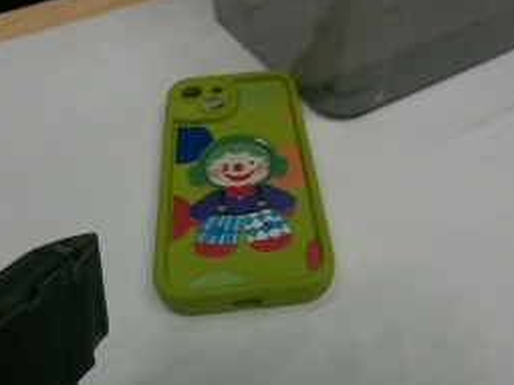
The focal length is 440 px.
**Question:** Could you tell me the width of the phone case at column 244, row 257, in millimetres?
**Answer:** about 74 millimetres

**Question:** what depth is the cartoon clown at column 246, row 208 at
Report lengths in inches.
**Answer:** about 8.0 inches

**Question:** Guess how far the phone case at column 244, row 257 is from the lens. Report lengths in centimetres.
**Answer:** about 18.6 centimetres

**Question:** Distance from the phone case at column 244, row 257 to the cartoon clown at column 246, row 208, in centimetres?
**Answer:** about 2.7 centimetres

